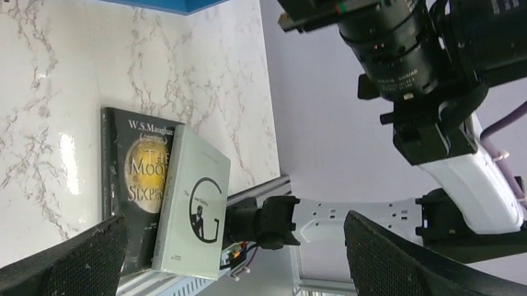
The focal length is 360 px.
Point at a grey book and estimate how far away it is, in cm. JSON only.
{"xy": [189, 246], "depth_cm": 53.6}
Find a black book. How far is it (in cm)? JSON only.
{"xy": [137, 141], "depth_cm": 49.0}
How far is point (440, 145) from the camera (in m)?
0.308
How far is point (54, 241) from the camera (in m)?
0.402
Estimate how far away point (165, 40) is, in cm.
57.6
